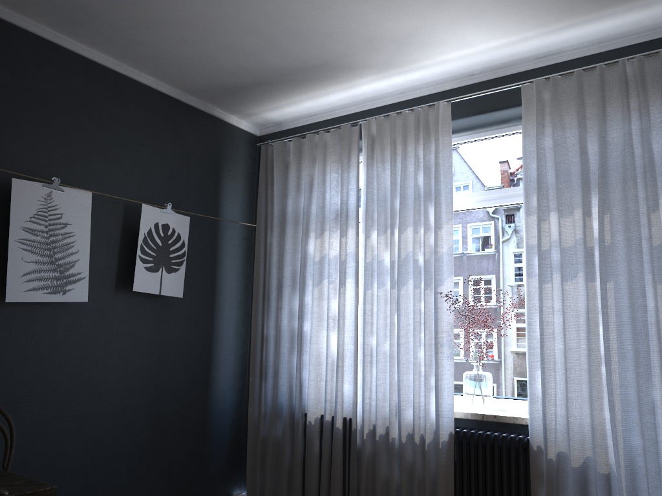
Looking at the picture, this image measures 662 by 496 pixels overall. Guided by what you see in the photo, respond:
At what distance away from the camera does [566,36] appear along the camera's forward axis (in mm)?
3285

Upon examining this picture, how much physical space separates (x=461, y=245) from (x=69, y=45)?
2770 millimetres

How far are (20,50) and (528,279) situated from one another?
313 centimetres

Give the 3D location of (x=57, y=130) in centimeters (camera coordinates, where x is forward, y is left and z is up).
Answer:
(337, 160, 75)

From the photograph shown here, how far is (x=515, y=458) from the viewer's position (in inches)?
126

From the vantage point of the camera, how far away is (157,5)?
3074 millimetres

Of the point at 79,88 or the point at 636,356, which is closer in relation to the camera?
the point at 636,356

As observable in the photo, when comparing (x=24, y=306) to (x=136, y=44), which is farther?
(x=136, y=44)

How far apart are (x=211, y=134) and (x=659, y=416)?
11.3ft

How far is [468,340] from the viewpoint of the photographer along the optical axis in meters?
3.78

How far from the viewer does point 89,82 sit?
11.7ft

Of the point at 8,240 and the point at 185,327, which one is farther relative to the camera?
the point at 185,327

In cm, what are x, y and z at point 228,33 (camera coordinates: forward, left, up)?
(334, 60, 130)

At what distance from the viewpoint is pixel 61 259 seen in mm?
3232

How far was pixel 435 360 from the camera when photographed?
344 centimetres

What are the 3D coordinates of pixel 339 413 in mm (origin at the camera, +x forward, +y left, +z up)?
(3787, -53, -1035)

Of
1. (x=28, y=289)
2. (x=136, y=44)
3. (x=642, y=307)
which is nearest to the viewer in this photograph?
(x=642, y=307)

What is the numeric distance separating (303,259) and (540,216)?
1.69 m

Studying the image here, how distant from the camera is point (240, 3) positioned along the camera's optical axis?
3038 mm

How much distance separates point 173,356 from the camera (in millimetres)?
3957

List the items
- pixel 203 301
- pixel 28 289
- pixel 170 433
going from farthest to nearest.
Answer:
pixel 203 301 > pixel 170 433 > pixel 28 289

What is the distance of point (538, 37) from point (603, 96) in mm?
527

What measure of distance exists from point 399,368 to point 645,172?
5.73ft
